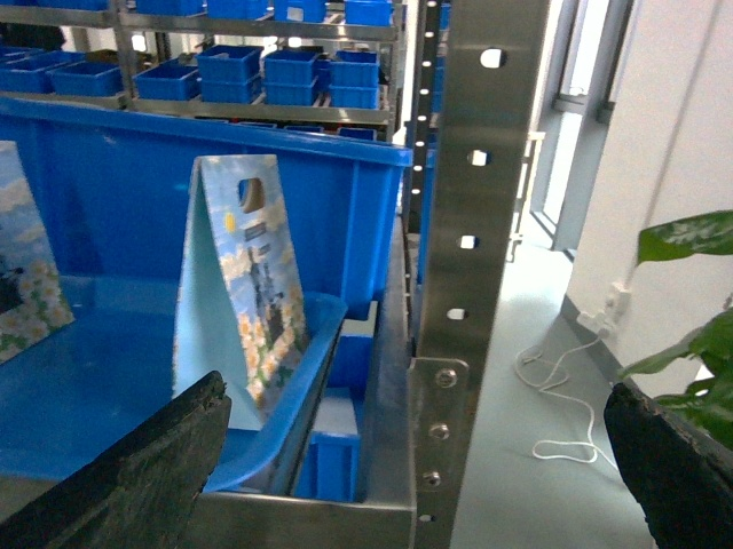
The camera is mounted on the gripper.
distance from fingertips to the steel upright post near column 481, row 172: 18 cm
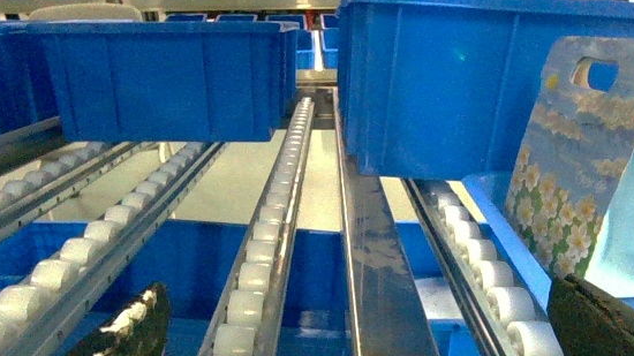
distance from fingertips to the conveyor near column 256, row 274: 25 cm
